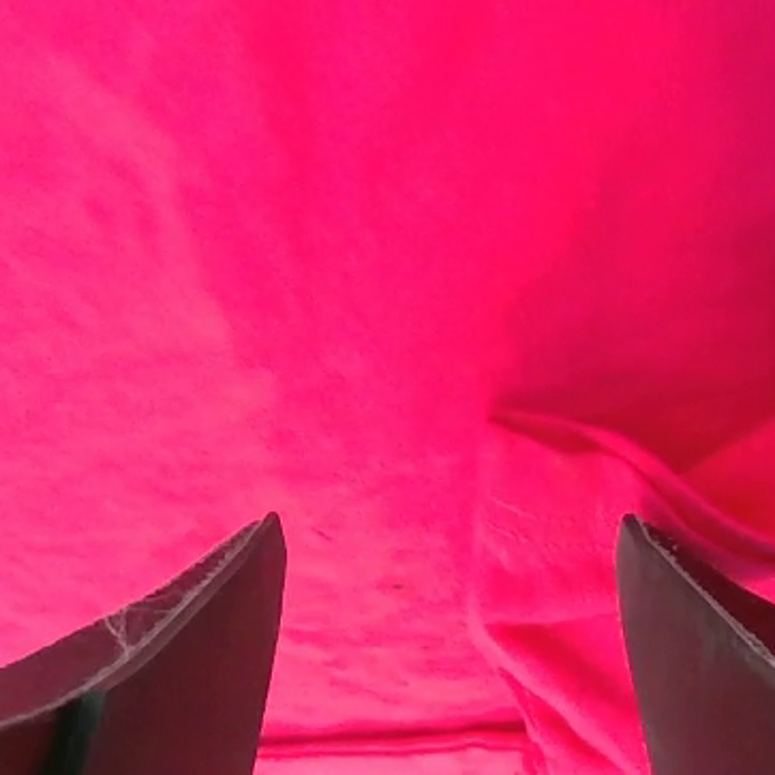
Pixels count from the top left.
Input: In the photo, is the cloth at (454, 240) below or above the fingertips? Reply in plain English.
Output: In the photo, the cloth at (454, 240) is above the fingertips.
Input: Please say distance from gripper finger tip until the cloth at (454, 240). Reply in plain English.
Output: 2.3 in.
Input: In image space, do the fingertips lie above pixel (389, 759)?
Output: Yes.
